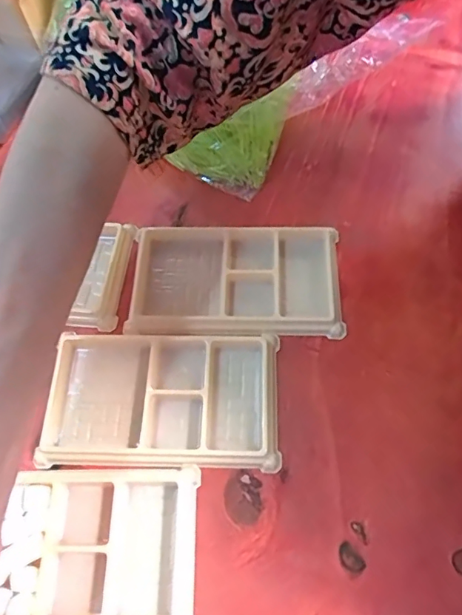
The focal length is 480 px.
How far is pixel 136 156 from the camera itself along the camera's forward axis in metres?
0.256

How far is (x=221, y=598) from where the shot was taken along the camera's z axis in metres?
0.250

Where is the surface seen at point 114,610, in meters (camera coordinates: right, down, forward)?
(-0.057, 0.149, 0.245)

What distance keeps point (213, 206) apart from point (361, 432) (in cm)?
18.6

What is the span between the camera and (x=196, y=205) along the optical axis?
0.355 meters

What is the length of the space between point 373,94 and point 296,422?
275 millimetres

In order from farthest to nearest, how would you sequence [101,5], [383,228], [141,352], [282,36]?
[383,228], [141,352], [282,36], [101,5]

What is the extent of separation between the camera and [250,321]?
11.89 inches

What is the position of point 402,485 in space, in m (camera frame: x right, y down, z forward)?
(0.092, 0.095, 0.265)

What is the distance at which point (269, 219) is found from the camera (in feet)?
1.121

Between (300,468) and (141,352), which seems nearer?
(300,468)

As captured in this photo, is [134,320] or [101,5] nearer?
[101,5]

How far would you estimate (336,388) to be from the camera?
289 mm

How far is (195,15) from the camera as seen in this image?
20.4cm

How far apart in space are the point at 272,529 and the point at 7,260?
0.189 m

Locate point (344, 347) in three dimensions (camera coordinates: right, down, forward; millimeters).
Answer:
(70, 25, 300)

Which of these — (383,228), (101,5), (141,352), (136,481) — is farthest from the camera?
(383,228)

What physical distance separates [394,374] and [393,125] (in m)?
0.204

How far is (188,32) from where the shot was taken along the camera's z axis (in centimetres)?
20.8

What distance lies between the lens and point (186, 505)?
267mm

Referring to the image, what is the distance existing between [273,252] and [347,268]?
0.051m

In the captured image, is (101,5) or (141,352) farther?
(141,352)

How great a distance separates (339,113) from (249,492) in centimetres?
29.4
